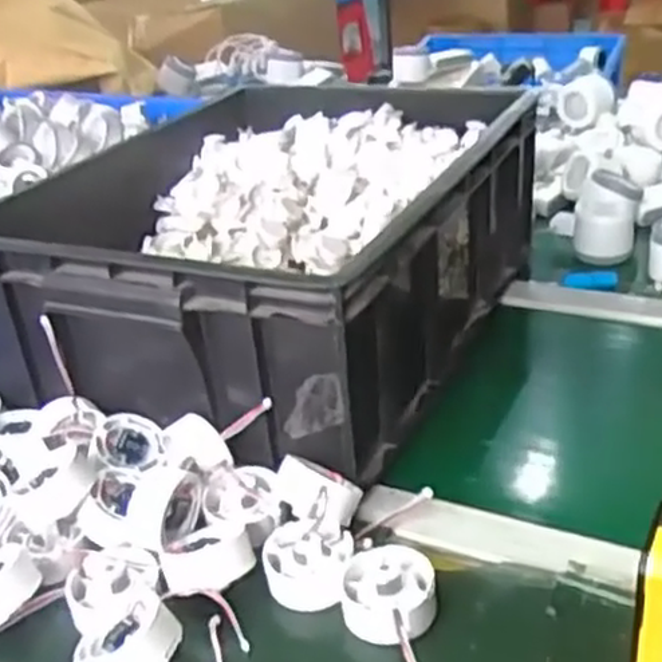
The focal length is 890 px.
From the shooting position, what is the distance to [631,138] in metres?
1.050

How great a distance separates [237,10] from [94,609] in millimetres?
1591

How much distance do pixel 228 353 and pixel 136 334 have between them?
0.311 ft

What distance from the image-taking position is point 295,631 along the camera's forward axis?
0.511 metres

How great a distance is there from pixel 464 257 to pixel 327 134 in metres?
0.207

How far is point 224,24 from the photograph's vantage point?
6.127 ft

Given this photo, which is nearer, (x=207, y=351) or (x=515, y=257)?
(x=207, y=351)

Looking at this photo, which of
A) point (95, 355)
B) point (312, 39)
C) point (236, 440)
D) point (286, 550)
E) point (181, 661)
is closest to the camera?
point (181, 661)

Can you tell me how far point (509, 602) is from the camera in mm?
503

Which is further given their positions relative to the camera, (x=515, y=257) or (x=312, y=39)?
(x=312, y=39)

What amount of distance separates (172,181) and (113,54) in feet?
2.028

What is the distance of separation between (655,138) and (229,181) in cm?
51.2

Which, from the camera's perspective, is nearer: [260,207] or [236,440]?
[236,440]

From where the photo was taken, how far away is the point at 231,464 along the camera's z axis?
23.75 inches

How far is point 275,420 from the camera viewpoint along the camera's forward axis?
23.42 inches

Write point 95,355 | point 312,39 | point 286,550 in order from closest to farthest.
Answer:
point 286,550 → point 95,355 → point 312,39

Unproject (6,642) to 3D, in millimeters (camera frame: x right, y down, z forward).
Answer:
(-194, 186, 526)

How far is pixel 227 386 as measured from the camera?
24.40 inches

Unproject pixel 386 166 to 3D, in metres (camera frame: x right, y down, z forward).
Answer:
(0.052, -0.155, 0.843)

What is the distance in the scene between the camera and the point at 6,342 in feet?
2.224

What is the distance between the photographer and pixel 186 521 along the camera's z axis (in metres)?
0.579

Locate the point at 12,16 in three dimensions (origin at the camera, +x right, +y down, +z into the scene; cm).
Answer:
(-49.3, -48.7, 137.6)

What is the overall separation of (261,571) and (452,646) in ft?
0.404
